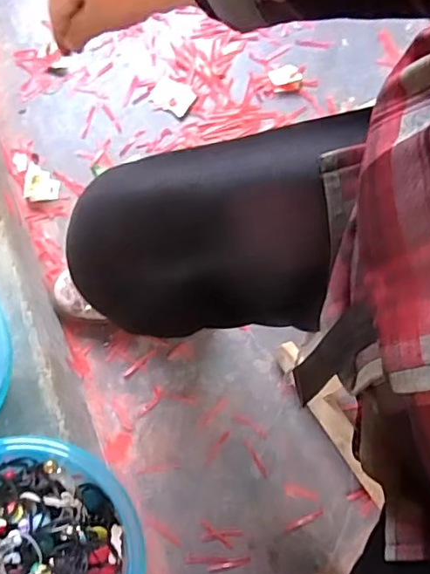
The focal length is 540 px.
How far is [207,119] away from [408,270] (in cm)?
73.7

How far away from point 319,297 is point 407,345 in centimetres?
18.6

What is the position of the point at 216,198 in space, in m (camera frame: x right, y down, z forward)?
(0.000, -0.057, 0.372)

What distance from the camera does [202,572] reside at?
694 mm

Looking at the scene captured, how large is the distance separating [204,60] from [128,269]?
69.2 centimetres

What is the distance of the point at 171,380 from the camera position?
2.553 feet

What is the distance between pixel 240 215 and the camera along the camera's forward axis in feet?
1.223

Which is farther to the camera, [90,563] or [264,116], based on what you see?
[264,116]

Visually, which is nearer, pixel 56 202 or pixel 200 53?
pixel 56 202

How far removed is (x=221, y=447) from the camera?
75.2cm

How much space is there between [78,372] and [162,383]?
0.403 ft

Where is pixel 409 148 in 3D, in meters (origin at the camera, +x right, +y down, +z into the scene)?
(0.082, -0.057, 0.241)

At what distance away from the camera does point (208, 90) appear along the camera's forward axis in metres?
0.940

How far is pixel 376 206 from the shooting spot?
0.856ft

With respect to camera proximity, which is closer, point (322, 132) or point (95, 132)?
point (322, 132)

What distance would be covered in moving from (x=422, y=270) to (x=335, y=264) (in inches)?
5.53

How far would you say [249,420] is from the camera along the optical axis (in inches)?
30.22

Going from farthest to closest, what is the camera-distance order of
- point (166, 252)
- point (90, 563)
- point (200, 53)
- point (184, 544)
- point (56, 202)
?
1. point (200, 53)
2. point (56, 202)
3. point (184, 544)
4. point (90, 563)
5. point (166, 252)

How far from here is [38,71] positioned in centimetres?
94.6

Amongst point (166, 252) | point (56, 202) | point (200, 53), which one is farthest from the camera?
point (200, 53)

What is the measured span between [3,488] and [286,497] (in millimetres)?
395

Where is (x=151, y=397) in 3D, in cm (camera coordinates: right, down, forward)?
(-9.3, 16.2, 76.7)

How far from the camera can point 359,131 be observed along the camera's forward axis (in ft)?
1.327
